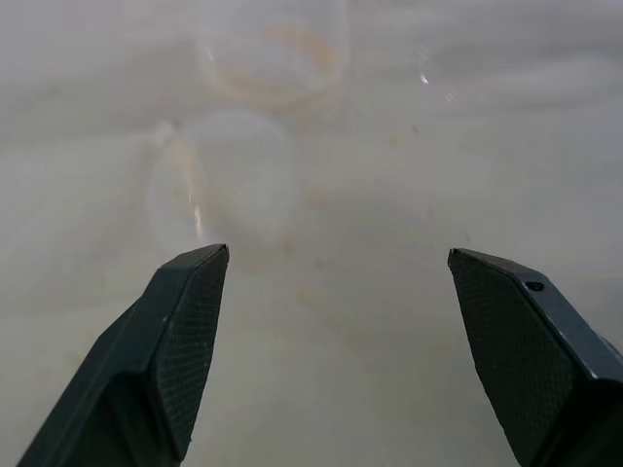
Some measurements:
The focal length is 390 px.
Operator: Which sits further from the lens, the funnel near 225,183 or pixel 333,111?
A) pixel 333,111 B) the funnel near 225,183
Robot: A) pixel 333,111
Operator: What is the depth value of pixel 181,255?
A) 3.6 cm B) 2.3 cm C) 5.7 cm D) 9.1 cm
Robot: D) 9.1 cm
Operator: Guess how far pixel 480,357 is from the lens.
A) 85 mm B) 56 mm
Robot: A) 85 mm
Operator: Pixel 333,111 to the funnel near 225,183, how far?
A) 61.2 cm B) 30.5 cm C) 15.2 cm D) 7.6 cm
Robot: D) 7.6 cm
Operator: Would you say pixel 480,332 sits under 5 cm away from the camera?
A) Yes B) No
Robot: B) No
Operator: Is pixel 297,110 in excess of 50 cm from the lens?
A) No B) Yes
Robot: A) No
